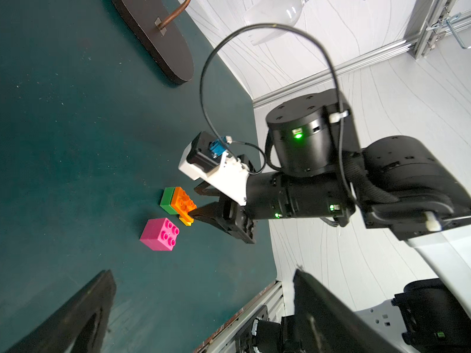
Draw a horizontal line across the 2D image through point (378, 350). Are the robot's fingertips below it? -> no
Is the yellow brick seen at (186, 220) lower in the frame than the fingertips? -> no
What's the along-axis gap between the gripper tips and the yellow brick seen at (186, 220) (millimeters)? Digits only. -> 203
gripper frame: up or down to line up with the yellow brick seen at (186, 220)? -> down
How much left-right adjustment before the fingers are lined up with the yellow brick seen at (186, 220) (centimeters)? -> left 3.3
